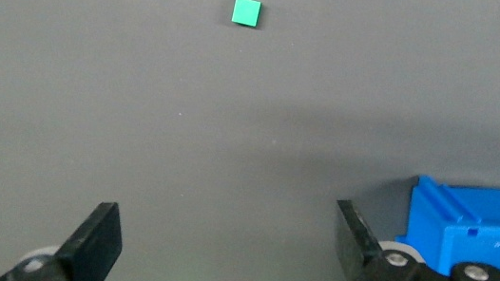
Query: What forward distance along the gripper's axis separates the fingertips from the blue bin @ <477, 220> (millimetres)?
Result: The along-axis distance from the fingertips to the blue bin @ <477, 220> works out to 298 mm.
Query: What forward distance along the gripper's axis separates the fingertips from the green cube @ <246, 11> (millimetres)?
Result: The along-axis distance from the fingertips to the green cube @ <246, 11> works out to 380 mm.
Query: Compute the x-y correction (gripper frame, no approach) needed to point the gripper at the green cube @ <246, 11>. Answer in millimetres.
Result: To line the gripper up with the green cube @ <246, 11> in its own frame, it should move 2 mm to the right and 137 mm up.
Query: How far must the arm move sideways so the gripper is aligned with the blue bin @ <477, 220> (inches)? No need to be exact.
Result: Taken left-right from the claw, the blue bin @ <477, 220> is located 12 in to the right.
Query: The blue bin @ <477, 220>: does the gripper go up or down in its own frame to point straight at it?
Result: In the gripper frame, pointing straight at the blue bin @ <477, 220> requires the gripper to move down.
